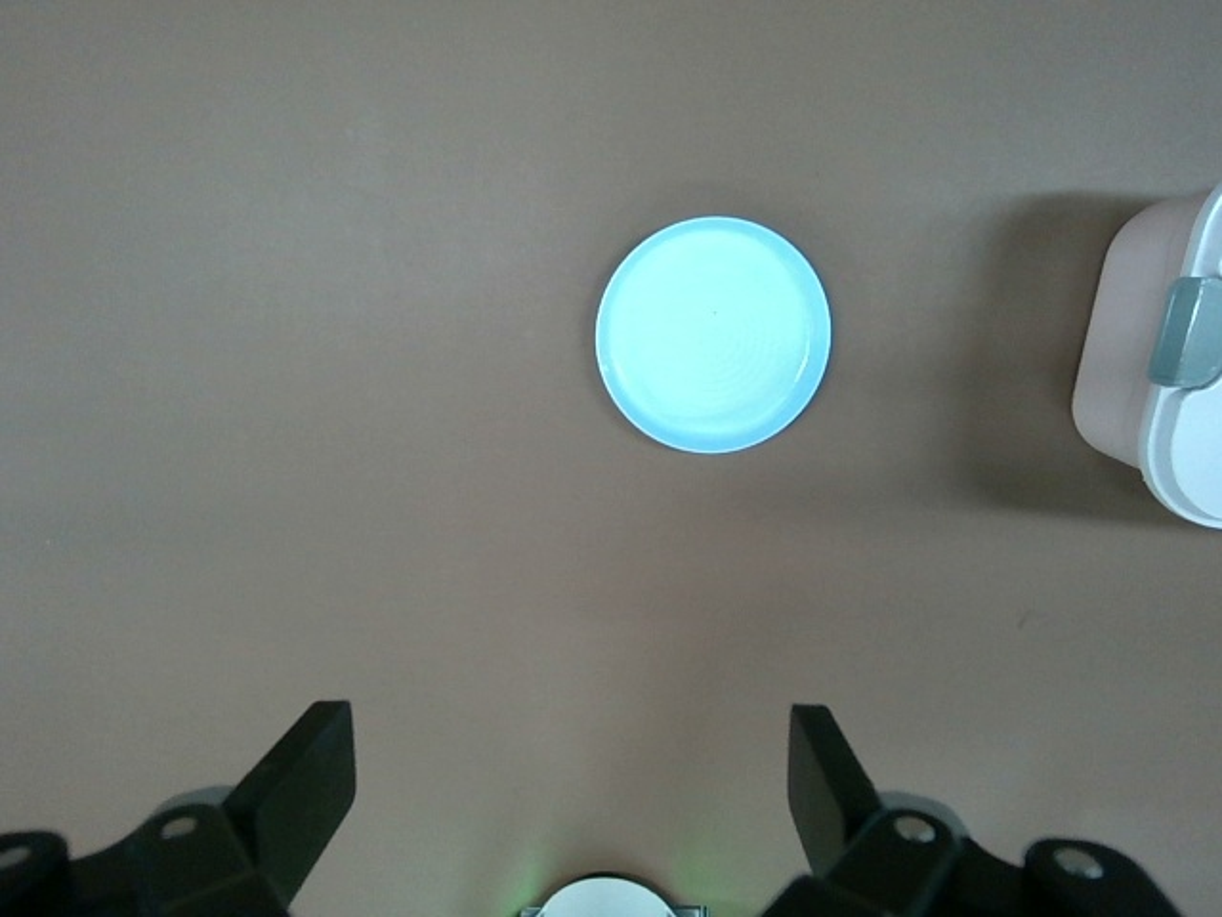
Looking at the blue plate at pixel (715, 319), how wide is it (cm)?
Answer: Something like 18.5 centimetres.
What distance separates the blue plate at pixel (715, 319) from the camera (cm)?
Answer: 59.7 centimetres from the camera.
